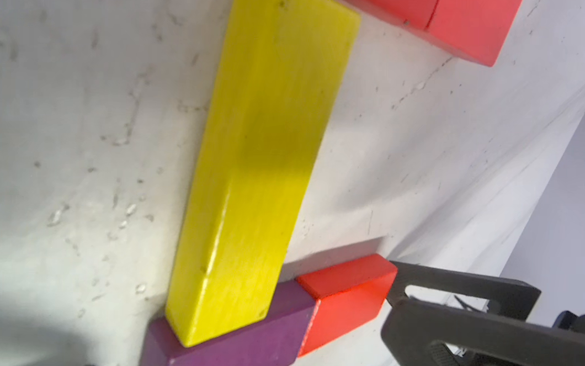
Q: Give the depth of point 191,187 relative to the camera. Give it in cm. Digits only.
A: 9.6
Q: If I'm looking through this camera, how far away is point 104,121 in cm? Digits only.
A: 7.5
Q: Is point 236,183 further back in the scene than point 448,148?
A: No.
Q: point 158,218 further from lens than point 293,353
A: No.
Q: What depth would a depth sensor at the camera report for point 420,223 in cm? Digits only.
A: 21.2
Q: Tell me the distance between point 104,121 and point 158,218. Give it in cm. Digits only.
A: 2.8
